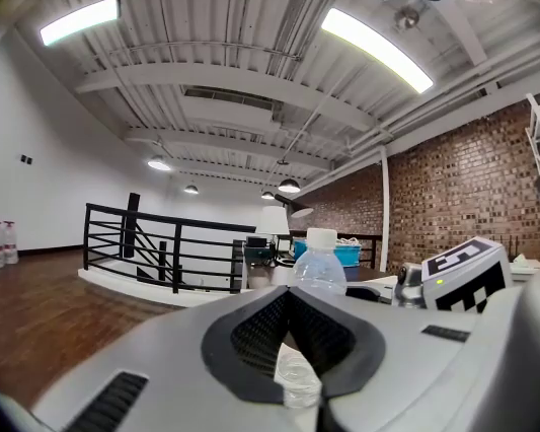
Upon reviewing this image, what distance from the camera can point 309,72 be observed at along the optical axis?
1.455 m

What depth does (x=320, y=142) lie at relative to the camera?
2933mm

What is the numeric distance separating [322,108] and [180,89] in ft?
7.129

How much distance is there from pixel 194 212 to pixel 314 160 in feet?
13.660

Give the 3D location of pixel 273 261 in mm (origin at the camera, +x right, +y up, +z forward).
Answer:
(19, -288, 953)

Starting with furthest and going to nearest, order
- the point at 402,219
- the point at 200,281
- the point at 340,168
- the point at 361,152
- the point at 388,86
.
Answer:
the point at 200,281 → the point at 340,168 → the point at 361,152 → the point at 402,219 → the point at 388,86

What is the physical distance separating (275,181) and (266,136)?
216.1cm

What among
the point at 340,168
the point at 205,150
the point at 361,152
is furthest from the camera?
the point at 205,150

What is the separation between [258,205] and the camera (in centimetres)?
550.5

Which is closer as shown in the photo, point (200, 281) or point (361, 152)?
point (361, 152)

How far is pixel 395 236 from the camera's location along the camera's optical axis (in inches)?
74.18

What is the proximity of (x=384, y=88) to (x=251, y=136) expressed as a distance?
2.569 meters

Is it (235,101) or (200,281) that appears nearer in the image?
(235,101)

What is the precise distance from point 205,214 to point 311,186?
3.648 metres

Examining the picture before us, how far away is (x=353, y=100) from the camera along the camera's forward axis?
1741 mm

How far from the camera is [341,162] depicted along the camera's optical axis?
3388mm

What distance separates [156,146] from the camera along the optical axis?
3426 mm

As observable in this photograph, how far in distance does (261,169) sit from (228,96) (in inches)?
119.90

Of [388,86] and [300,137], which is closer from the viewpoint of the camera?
[388,86]

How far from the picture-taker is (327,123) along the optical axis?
2352mm

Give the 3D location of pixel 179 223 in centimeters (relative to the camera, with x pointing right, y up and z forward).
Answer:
(-99.0, -8.7, 155.2)

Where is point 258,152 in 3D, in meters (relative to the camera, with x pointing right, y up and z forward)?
(-0.259, 1.436, 3.303)

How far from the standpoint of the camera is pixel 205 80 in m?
1.441
